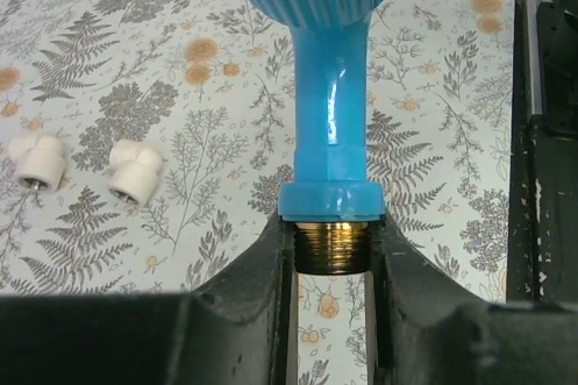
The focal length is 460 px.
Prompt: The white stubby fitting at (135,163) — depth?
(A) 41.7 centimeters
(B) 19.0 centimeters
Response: A

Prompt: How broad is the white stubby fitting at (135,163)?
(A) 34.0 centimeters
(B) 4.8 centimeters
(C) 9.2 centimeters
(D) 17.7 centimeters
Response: B

